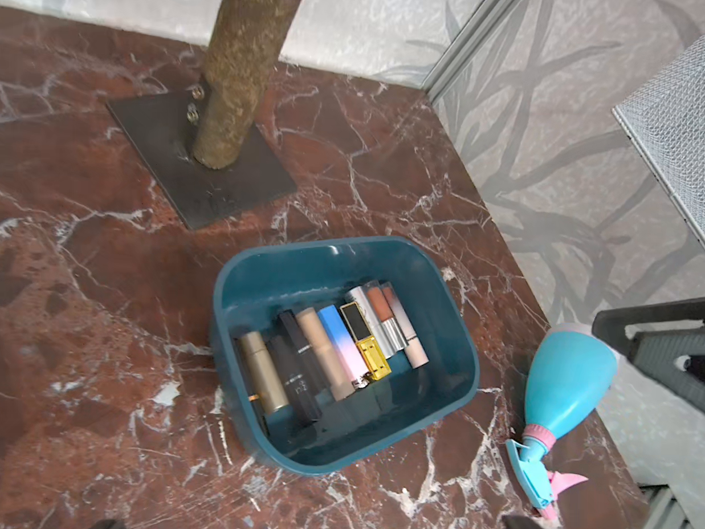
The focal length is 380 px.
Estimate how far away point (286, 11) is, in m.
0.272
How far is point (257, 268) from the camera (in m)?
0.315
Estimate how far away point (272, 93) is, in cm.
48.8
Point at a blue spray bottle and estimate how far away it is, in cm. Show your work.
Position in the image: (574, 363)
Edges: (533, 505), (584, 325)
Size in the image = sqrt((584 - 533)^2 + (505 - 325)^2) = 187 px
True size: about 20.9 cm
Distance from the camera = focal length * true size / size in the image = 380 * 20.9 / 187 = 42.5 cm
